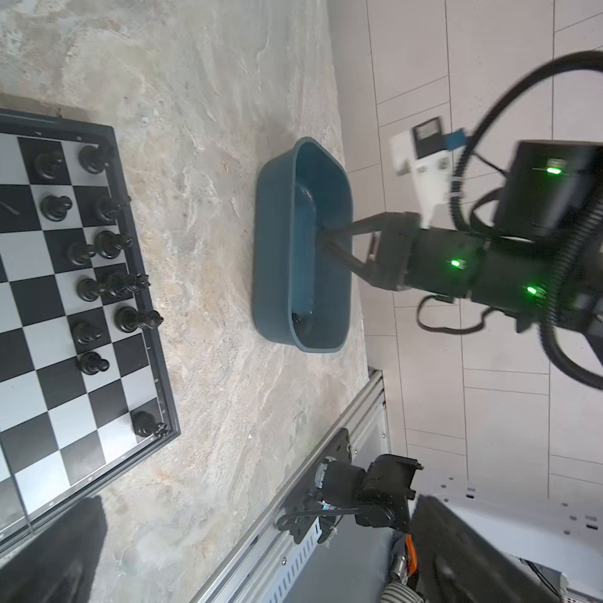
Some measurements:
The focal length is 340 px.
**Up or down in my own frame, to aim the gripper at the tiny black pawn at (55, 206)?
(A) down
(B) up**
B

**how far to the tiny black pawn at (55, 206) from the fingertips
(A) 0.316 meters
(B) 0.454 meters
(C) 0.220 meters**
C

